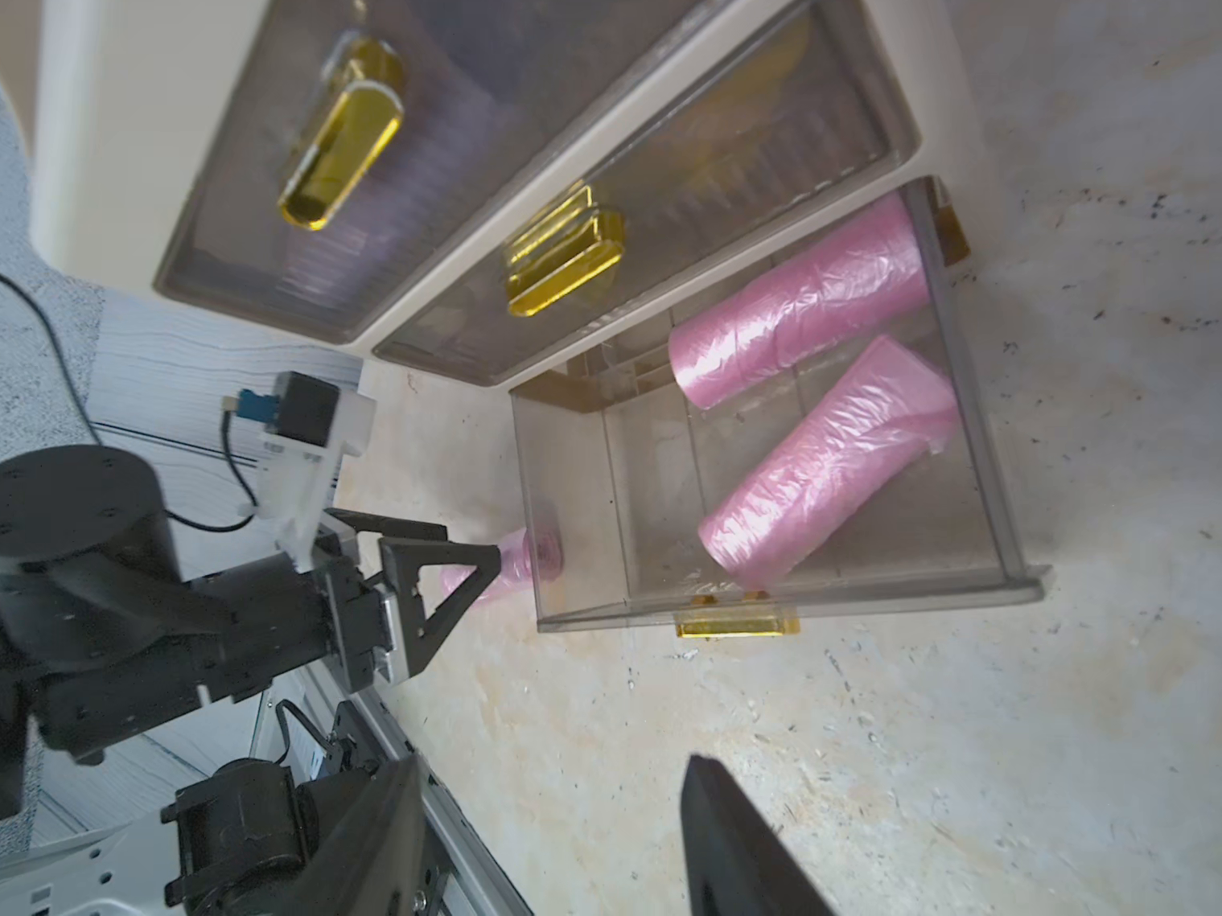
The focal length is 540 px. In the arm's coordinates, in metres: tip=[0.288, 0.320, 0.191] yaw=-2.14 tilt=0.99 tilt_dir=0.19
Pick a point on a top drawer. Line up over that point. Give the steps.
Top drawer: pixel (514, 36)
Going straight down, the gripper lands at: (878, 662)
Error right in the image ≈ 0.002 m
Error up in the image ≈ 0.131 m
Image right, in the arm's axes = (cos(yaw), sin(yaw)) = (cos(-2.14), sin(-2.14)) = (-0.539, -0.842)
Image up, in the arm's axes = (-sin(yaw), cos(yaw)) = (0.842, -0.539)
Move = error right × image right + error up × image up = 0.002 × (-0.539, -0.842) + 0.131 × (0.842, -0.539) = (0.109, -0.072) m
Goal = tip + move = (0.288, 0.320) + (0.109, -0.072) = (0.397, 0.248) m
Length of the move = √(0.109² + (-0.072)²) = 0.131 m
Lined up before moving (within 0.02 m)? 0.131 ≥ 0.02, so no
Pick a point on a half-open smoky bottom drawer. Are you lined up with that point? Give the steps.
Half-open smoky bottom drawer: pixel (632, 462)
Going straight down, the gripper lands at: (878, 662)
Error right in the image ≈ -0.118 m
Error up in the image ≈ 0.091 m
Image right, in the arm's axes = (cos(yaw), sin(yaw)) = (cos(-2.14), sin(-2.14)) = (-0.539, -0.842)
Image up, in the arm's axes = (-sin(yaw), cos(yaw)) = (0.842, -0.539)
Move = error right × image right + error up × image up = -0.118 × (-0.539, -0.842) + 0.091 × (0.842, -0.539) = (0.140, 0.050) m
Goal = tip + move = (0.288, 0.320) + (0.140, 0.050) = (0.428, 0.370) m
Length of the move = √(0.140² + 0.050²) = 0.149 m
Lined up (within 0.02 m)? 0.149 ≥ 0.02, so no
